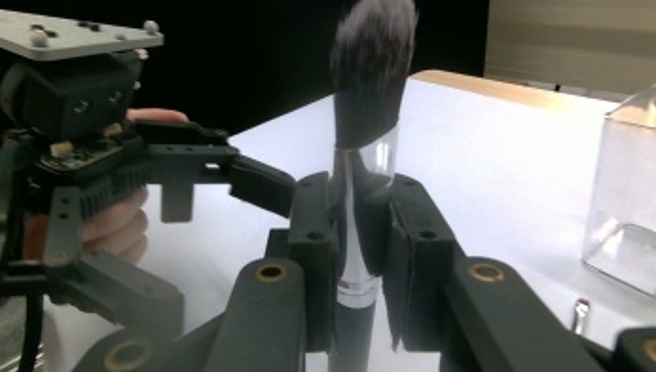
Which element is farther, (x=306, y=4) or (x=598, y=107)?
(x=306, y=4)

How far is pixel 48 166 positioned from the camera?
0.17m

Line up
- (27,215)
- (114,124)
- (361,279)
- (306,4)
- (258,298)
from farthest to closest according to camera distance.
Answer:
(306,4), (114,124), (27,215), (361,279), (258,298)

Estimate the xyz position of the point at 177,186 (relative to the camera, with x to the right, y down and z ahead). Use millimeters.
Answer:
(-81, 0, 220)

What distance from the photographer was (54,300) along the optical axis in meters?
0.14

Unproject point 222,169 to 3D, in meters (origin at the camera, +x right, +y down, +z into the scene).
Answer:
(-0.057, -0.009, 0.223)

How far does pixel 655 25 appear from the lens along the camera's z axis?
3.977 ft

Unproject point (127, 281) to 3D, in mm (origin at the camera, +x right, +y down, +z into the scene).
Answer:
(-67, 32, 137)

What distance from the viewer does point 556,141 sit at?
1.267 feet

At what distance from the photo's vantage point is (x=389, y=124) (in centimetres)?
7.9

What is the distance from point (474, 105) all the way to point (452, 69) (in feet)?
2.86

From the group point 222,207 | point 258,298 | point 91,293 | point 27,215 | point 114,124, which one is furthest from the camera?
point 222,207

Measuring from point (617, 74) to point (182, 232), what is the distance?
59.41 inches

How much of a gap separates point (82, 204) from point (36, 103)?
4.5 cm

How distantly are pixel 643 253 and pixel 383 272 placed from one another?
8.18 inches

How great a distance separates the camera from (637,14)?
1.23m

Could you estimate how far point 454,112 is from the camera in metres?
0.48

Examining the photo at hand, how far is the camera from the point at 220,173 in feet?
0.73

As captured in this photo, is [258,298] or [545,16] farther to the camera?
[545,16]

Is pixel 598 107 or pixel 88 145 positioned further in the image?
pixel 598 107

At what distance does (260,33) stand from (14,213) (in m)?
0.80

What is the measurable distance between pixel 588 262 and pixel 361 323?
221 millimetres

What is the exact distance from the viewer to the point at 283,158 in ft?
1.49
